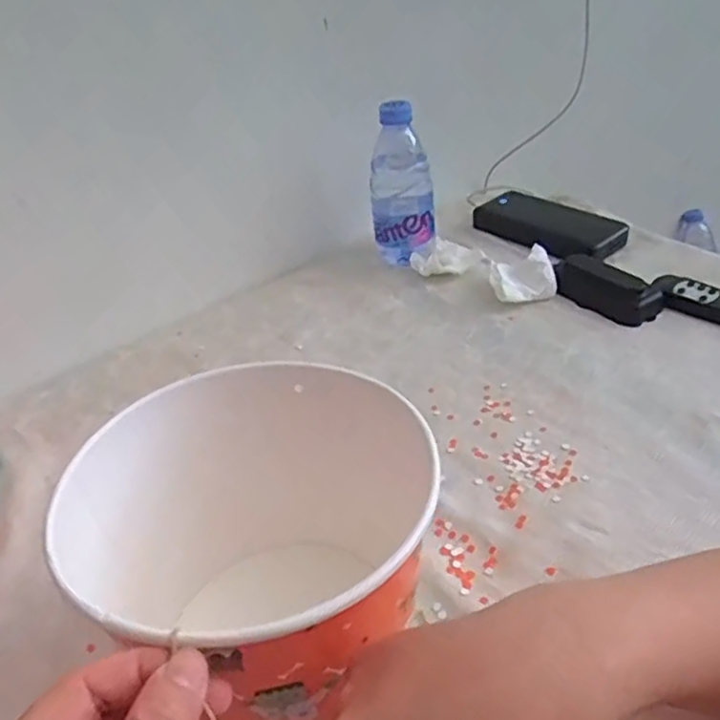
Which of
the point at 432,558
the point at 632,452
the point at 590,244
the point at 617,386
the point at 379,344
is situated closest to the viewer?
the point at 432,558

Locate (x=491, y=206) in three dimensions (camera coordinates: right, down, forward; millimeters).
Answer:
(148, -173, 773)

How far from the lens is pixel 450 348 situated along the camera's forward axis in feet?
1.955

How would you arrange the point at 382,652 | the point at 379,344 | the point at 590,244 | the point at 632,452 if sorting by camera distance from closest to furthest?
1. the point at 382,652
2. the point at 632,452
3. the point at 379,344
4. the point at 590,244

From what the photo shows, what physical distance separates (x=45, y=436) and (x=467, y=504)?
33.2cm

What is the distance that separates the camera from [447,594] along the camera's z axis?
15.39 inches

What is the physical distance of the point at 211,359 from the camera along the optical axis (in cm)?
61.7

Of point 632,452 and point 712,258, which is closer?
point 632,452

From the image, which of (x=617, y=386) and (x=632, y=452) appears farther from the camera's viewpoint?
(x=617, y=386)

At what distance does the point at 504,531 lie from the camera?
42.1cm

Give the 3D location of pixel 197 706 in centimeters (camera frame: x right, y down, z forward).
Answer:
(-5.2, 11.0, 21.7)

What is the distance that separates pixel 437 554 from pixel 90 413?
30.9 cm

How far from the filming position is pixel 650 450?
1.544 feet

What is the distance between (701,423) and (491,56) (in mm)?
774

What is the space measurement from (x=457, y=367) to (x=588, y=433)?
0.419ft

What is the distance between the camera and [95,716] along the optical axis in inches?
8.63

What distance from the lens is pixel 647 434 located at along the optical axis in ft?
1.590

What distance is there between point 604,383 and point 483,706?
1.223 ft

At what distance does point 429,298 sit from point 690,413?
0.262 meters

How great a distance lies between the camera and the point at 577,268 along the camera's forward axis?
63.2 centimetres

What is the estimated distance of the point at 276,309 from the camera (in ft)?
2.221

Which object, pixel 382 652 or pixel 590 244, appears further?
pixel 590 244

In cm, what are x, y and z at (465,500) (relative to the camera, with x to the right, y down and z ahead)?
(6.9, 9.2, 44.5)
